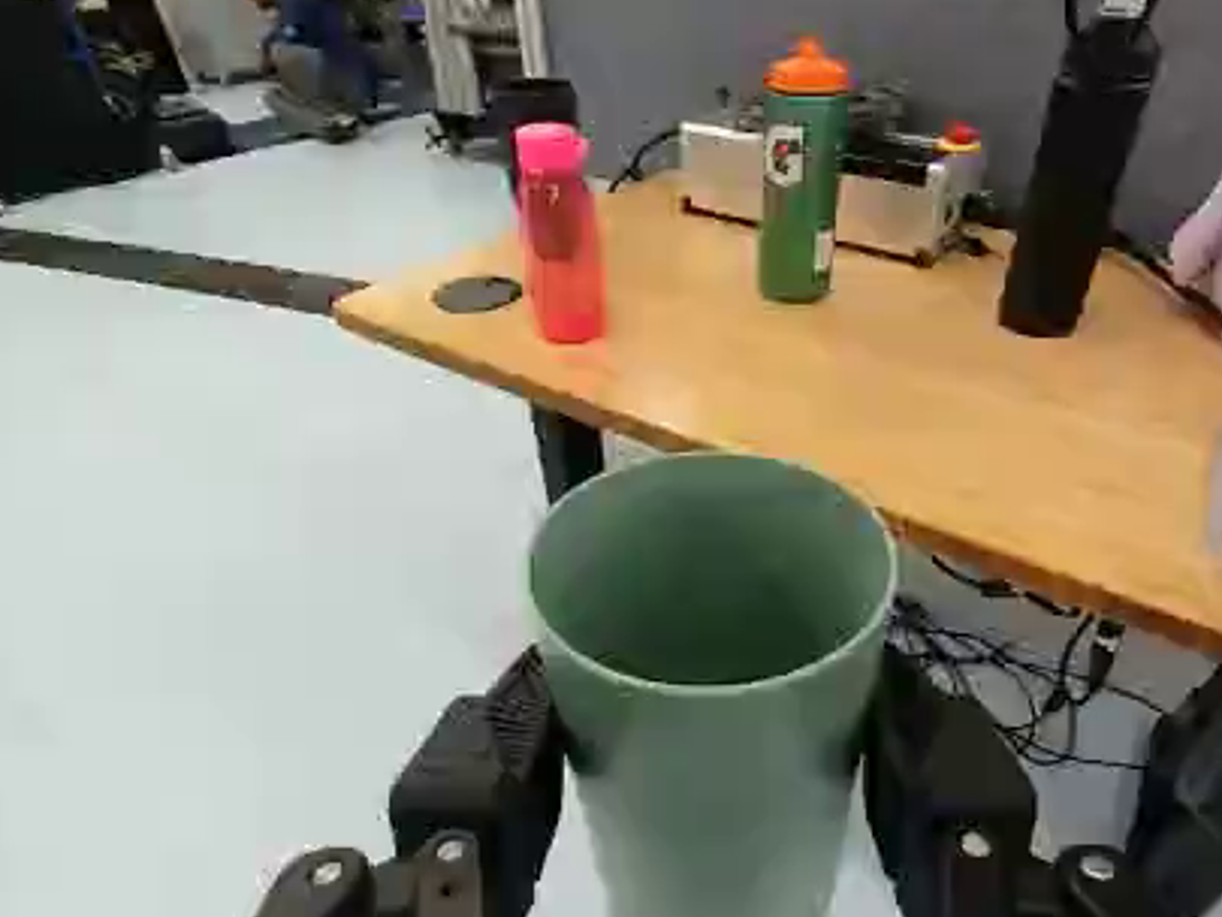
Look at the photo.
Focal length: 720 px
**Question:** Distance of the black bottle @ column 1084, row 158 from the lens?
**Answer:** It's about 559 millimeters away.

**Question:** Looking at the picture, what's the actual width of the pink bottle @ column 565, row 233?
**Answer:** Somewhere near 59 millimeters.

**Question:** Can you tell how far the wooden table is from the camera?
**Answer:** The wooden table sits about 543 millimeters away.

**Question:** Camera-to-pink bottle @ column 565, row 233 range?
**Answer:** Roughly 592 millimeters.

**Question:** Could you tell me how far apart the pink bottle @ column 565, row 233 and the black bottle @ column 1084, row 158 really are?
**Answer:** Close to 417 millimeters.

